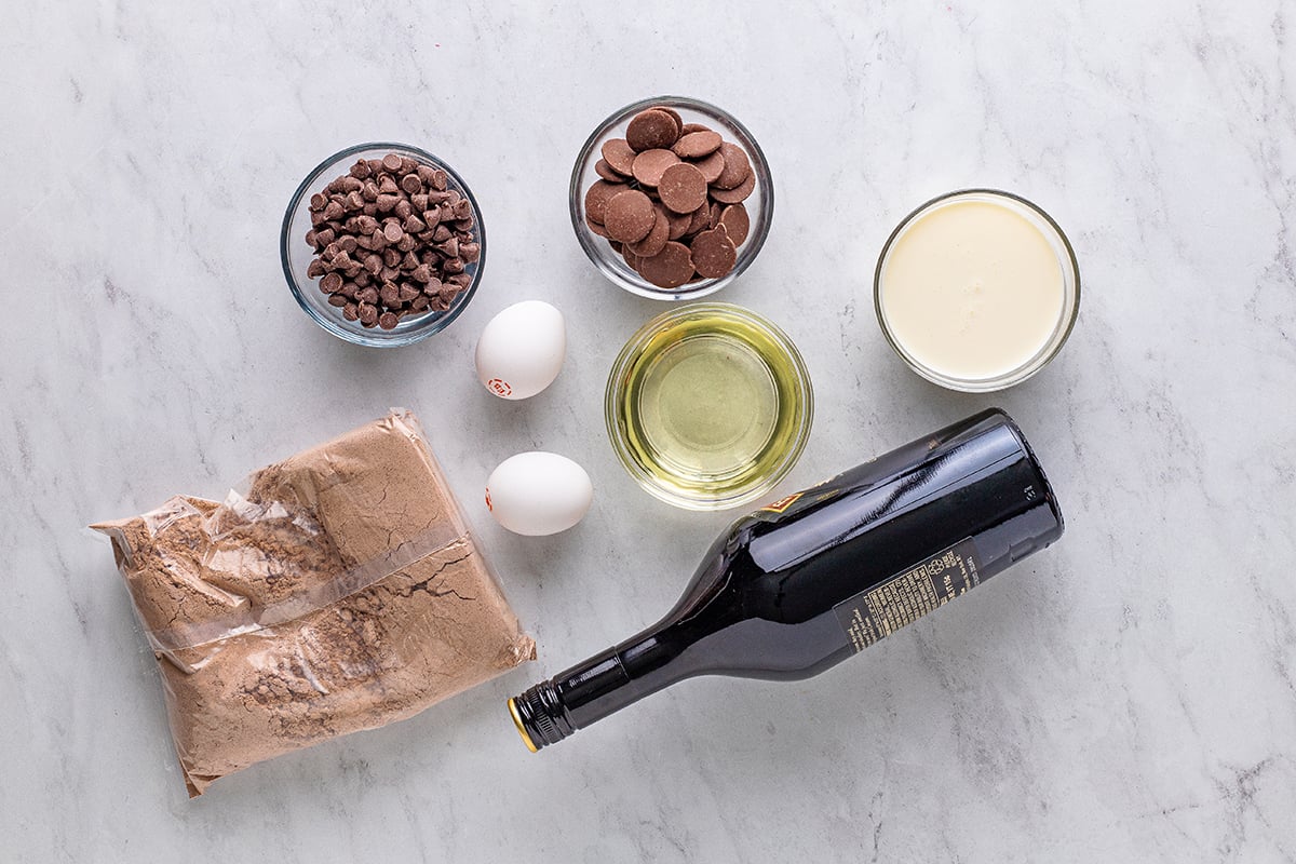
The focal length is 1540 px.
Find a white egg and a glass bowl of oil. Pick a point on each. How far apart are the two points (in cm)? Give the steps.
White egg: pixel (538, 494), depth ~ 79.7 cm
Glass bowl of oil: pixel (707, 407), depth ~ 82.7 cm
Difference across the image ~ 10.0 cm
Depth difference = 82.7 - 79.7 = 3.0 cm
Straight-line distance = sqrt(difference across the image**2 + depth difference**2) = sqrt(10.0**2 + 3.0**2) = 10.4 cm
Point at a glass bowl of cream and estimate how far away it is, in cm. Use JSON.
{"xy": [977, 291], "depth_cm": 80.7}
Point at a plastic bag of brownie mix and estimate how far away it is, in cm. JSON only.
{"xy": [312, 602], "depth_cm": 81.6}
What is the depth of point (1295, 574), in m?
0.849
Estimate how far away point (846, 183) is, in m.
0.849
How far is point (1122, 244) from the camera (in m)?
0.848
